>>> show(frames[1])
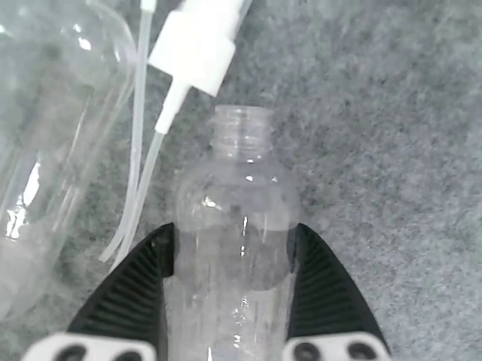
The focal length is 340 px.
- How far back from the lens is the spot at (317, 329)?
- about 8.2 cm
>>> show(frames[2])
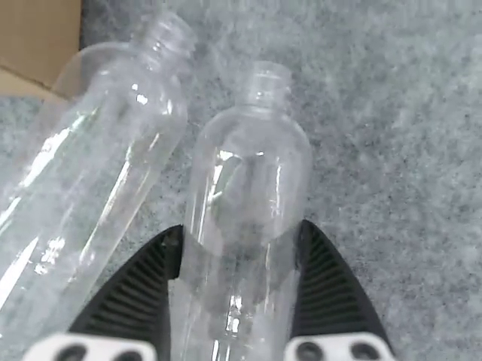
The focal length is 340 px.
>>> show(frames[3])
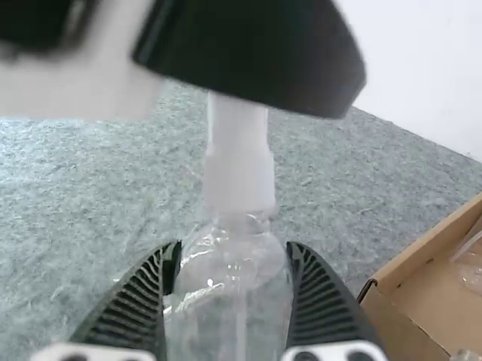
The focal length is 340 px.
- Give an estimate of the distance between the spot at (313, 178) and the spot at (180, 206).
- about 13.0 cm
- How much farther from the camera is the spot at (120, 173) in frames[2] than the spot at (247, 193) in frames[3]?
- 2.7 cm
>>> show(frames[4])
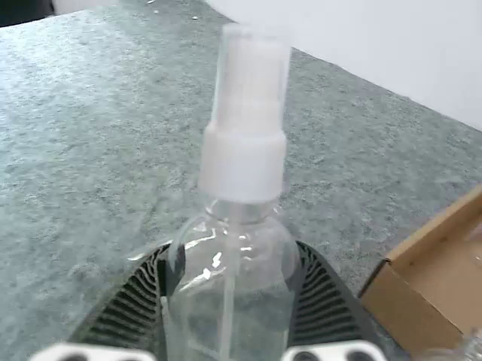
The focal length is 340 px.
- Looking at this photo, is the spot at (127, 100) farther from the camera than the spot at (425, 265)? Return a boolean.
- true
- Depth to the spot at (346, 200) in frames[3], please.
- about 31.0 cm
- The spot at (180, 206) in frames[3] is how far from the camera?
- about 27.6 cm
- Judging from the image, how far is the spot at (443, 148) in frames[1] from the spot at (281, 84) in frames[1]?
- about 6.9 cm
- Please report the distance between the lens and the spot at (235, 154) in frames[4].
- about 9.8 cm
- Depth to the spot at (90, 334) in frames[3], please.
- about 7.8 cm
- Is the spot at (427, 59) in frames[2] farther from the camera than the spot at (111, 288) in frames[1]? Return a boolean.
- true
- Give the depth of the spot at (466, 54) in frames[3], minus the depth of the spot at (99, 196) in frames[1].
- 24.2 cm
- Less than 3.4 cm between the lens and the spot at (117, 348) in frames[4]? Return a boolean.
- false
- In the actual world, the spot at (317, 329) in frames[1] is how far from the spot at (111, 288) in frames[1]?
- about 5.4 cm
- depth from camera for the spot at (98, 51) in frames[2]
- about 13.4 cm
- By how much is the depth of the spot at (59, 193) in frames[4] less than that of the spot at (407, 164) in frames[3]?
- 8.2 cm
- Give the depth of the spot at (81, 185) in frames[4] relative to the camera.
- about 28.9 cm
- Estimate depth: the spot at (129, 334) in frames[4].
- about 8.3 cm
